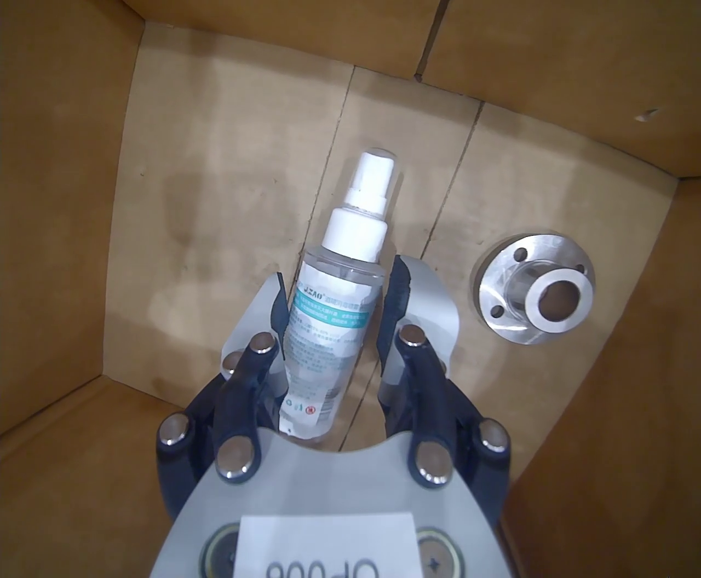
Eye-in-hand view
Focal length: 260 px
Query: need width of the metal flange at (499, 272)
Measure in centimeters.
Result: 6.0 centimeters.
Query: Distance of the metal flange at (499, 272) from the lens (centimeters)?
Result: 12.6 centimeters.
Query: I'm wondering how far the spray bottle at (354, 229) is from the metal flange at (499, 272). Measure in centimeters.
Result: 7.7 centimeters.
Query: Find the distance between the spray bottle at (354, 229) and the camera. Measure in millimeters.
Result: 107 millimeters.
